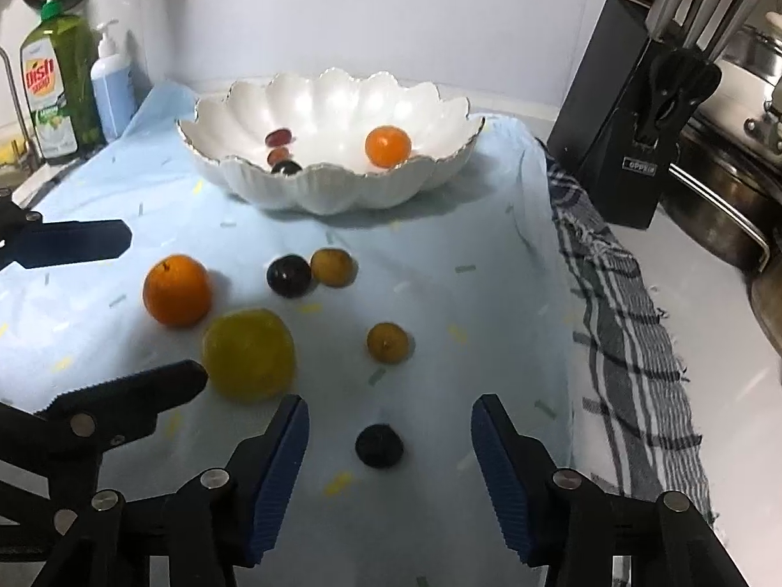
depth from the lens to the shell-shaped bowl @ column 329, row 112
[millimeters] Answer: 425 millimeters
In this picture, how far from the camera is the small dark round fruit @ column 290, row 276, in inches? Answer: 9.2 inches
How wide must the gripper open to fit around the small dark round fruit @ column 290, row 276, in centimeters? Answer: 2.8 centimeters
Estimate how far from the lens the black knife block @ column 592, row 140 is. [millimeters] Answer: 331 millimeters
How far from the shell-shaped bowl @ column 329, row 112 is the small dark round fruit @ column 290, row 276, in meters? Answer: 0.280 meters
